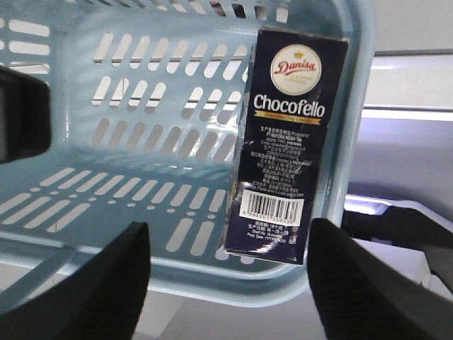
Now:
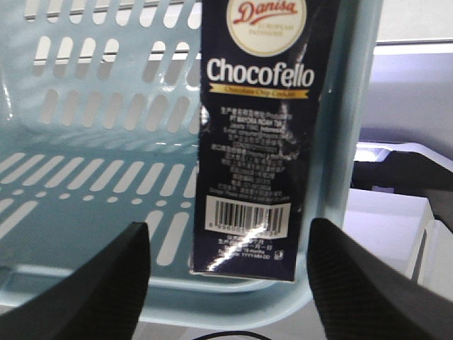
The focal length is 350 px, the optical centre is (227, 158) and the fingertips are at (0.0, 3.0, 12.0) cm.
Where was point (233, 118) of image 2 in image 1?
[268, 134]
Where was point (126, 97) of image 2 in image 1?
[166, 129]
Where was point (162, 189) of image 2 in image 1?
[191, 204]
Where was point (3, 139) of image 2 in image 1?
[58, 154]
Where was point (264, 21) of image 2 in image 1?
[294, 74]
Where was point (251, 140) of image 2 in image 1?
[279, 150]
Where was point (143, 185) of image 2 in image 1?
[175, 199]
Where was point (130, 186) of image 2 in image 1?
[164, 199]
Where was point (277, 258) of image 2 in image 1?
[291, 242]
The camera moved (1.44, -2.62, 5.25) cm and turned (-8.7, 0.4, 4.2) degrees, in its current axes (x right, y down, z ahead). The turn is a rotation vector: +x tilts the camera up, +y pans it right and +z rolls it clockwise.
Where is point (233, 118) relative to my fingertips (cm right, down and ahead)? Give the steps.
Match in image 1: (268, 134)
Lens distortion: small
With the camera's turn undone = (268, 134) rotated by (8.7, -0.4, -4.2) degrees = (263, 77)
Parallax in y = 77 - 118 = -41 px
Pixels from centre = 77 - 158 = -81 px
Depth = (focal length * move down - pixels from centre * move ahead) / parallax = (350 * (-2.62) - (-81) * 5.25) / (-41) = (-917 - (-425.25)) / (-41) = -491.75 / (-41) = 12.0 cm
Right of the camera = (x - centre x) * depth / focal length = (233 - 227) * 12.0 / 350 = 0.2 cm
Down from the camera = (y - centre y) * depth / focal length = (118 - 158) * 12.0 / 350 = -1.4 cm
From the fingertips = (right, down, depth) - fingertips = (0.2, -1.4, 12.0) - (0.0, 3.0, 12.0) = (0.2, -4.4, 0.0) cm
Between the fingers? no
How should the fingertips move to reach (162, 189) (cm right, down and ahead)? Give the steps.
Match in image 1: (191, 204)
Lens distortion: small
With the camera's turn undone = (191, 204) rotated by (8.7, -0.4, -4.2) degrees = (190, 153)
Parallax in y = 153 - 189 = -36 px
Pixels from centre = 153 - 158 = -5 px
Depth = (focal length * move down - pixels from centre * move ahead) / parallax = (350 * (-2.62) - (-5) * 5.25) / (-36) = (-917 - (-26.25)) / (-36) = -890.75 / (-36) = 24.7 cm
Right of the camera = (x - centre x) * depth / focal length = (162 - 227) * 24.7 / 350 = -4.6 cm
Down from the camera = (y - centre y) * depth / focal length = (189 - 158) * 24.7 / 350 = 2.2 cm
From the fingertips = (right, down, depth) - fingertips = (-4.6, 2.2, 24.7) - (0.0, 3.0, 12.0) = (-4.6, -0.8, 12.7) cm
Between the fingers? no
